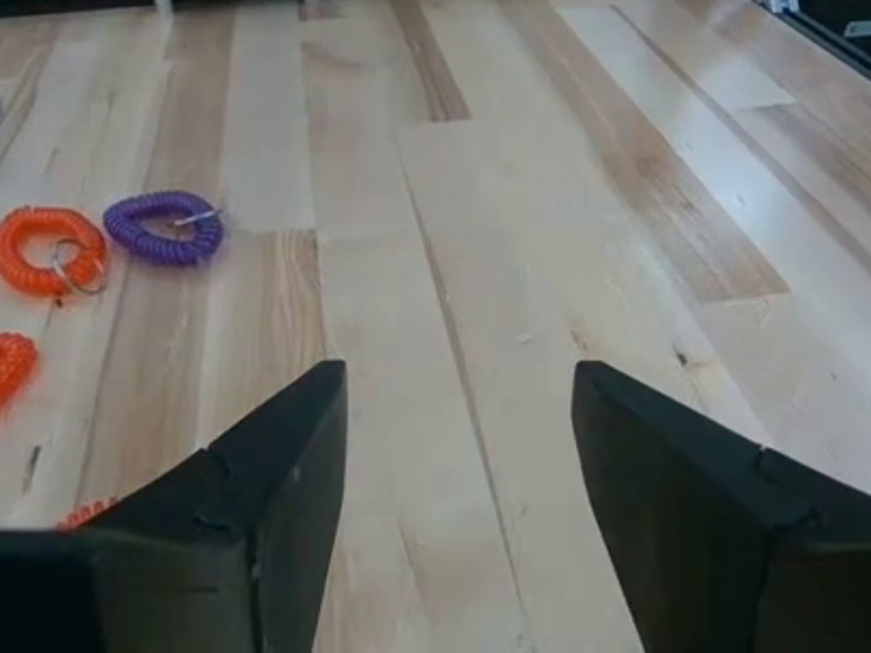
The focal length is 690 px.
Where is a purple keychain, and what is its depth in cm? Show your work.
Location: (180, 205)
Edges: (105, 229), (223, 229)
Span in pixels = 223 - 105 = 118 px
Actual span ≈ 5.0 cm
Depth = focal length · actual span / span in pixels = 690 · 5.0 / 118 = 29.2 cm
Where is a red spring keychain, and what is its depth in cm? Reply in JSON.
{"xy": [71, 276], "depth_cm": 27.3}
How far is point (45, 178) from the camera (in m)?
0.337
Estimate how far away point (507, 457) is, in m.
0.211
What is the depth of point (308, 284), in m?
0.273
